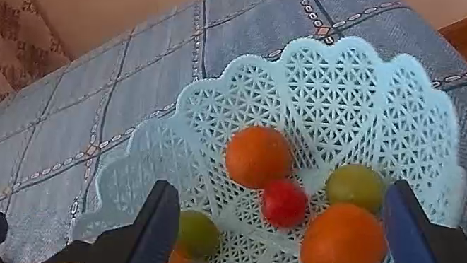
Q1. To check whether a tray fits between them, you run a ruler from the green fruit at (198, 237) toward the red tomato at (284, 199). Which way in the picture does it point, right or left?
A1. right

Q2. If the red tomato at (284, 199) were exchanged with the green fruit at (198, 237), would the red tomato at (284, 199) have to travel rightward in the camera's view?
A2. no

